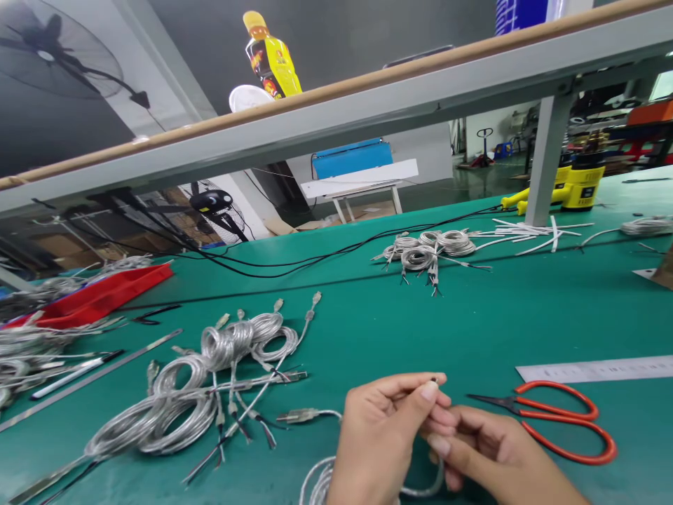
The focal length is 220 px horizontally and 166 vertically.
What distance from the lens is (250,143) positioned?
10.64 inches

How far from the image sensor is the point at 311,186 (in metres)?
2.560

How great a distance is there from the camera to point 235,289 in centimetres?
77.8

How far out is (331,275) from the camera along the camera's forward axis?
2.132 ft

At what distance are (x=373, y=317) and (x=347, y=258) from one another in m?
0.327

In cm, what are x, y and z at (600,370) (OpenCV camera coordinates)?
(32.2, 19.1, 23.0)

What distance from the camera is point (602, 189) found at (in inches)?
29.03

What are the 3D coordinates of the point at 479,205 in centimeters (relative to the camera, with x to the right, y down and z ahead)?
(60.4, -26.5, 84.6)

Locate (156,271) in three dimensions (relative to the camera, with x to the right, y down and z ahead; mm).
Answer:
(-790, 110, 1084)

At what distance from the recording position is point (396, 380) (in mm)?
186

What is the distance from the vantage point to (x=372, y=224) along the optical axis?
94.8cm

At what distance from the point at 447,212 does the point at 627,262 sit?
575mm

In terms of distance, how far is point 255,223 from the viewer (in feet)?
9.639

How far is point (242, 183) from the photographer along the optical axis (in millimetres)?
2805
